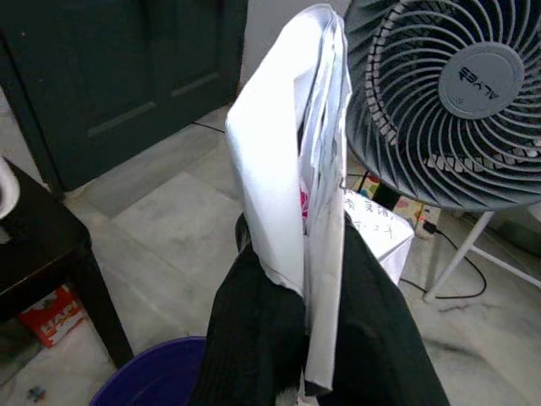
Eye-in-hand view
<question>Give the depth of the point at (30,96) relative to the camera. Measure in cm.</question>
<answer>About 79.4 cm</answer>
<question>Length of the straight line joining the point at (513,345) and the point at (94,371) in cm?</question>
<answer>About 97.8 cm</answer>
<question>In three-dimensional space, how far apart are the point at (166,314) and the point at (176,324) in cm?</question>
<answer>About 3.3 cm</answer>
<question>Need depth of the point at (249,282) from the camera. Measure in cm.</question>
<answer>About 6.2 cm</answer>
<question>Distance of the point at (513,345) from the lens in cm?</question>
<answer>About 85.5 cm</answer>
